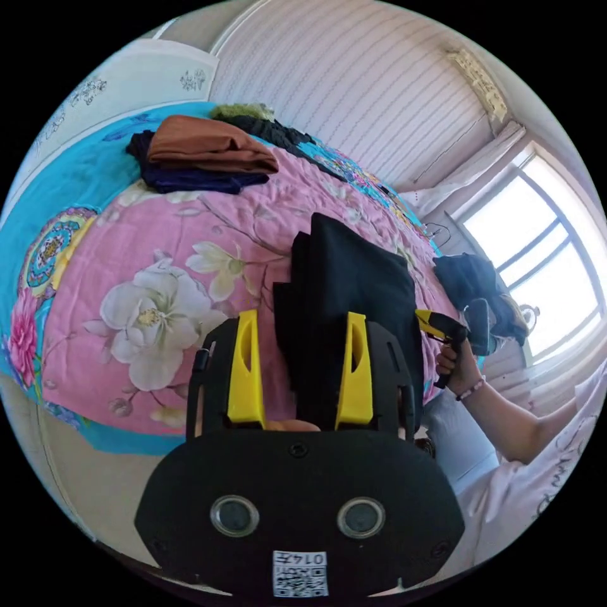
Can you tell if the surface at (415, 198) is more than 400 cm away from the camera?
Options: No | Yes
No
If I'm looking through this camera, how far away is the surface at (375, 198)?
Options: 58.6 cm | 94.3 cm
94.3 cm
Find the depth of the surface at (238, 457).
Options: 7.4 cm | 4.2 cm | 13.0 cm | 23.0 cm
4.2 cm
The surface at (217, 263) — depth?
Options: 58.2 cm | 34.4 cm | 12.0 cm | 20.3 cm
20.3 cm
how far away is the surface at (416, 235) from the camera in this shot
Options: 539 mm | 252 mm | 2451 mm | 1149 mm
1149 mm
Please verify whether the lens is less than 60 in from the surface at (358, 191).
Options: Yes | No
Yes
